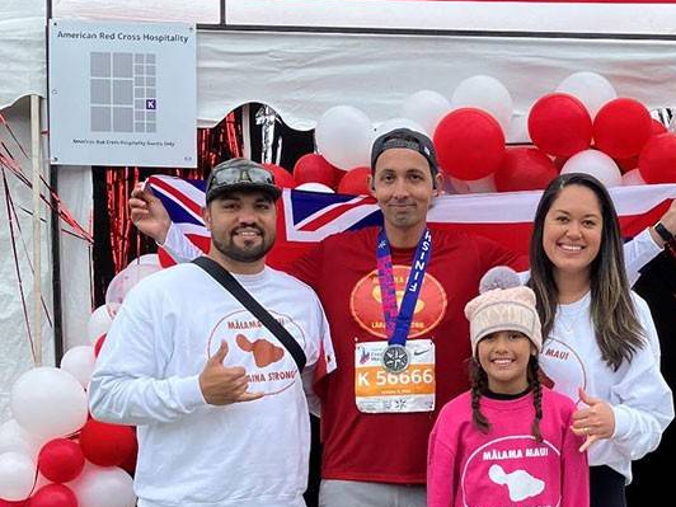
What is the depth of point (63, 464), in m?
3.475
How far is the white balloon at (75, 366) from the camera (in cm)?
355.5
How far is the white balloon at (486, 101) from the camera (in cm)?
363.1
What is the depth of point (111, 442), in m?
3.529
